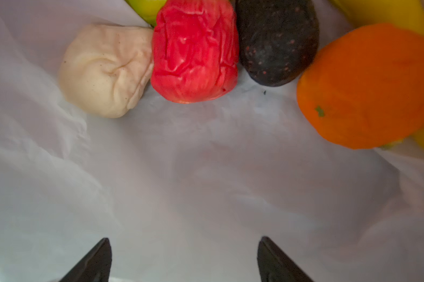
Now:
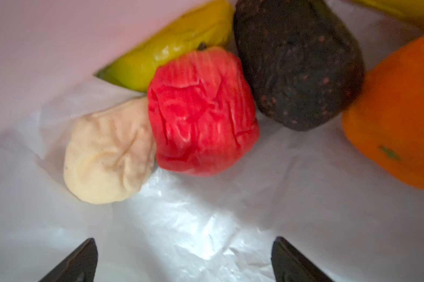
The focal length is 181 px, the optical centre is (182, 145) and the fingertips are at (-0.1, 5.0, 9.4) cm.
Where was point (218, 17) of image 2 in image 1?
out of view
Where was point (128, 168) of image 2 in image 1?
[121, 80]
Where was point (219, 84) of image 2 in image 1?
[217, 18]
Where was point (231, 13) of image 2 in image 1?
out of view
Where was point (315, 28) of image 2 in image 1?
[295, 0]
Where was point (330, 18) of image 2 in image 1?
out of view
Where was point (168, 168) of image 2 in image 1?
[160, 85]
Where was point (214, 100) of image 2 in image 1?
[211, 29]
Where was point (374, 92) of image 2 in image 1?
[319, 61]
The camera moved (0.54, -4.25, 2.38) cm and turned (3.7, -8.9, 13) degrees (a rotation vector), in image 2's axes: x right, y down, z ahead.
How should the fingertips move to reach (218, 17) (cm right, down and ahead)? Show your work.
Same point in image 1: out of view, so can't triangulate
Depth ≈ 11.3 cm
Right of the camera ≈ 2.3 cm
Down from the camera ≈ -7.5 cm
From the fingertips = (right, down, depth) - fingertips = (2.3, -7.5, 11.3) - (-0.1, 5.0, 9.4) = (2.4, -12.5, 1.9) cm
Between the fingers? no
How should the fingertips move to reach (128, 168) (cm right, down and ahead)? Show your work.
Same point in image 1: (121, 80)
Lens distortion: small, but non-square pixels can throw off triangulation
Depth ≈ 12.5 cm
Right of the camera = (x - centre x) × depth / focal length = (128 - 182) × 12.5 / 181 = -3.7 cm
Down from the camera = (y - centre y) × depth / focal length = (168 - 145) × 12.5 / 181 = 1.6 cm
From the fingertips = (right, down, depth) - fingertips = (-3.7, 1.6, 12.5) - (-0.1, 5.0, 9.4) = (-3.6, -3.4, 3.1) cm
Between the fingers? no
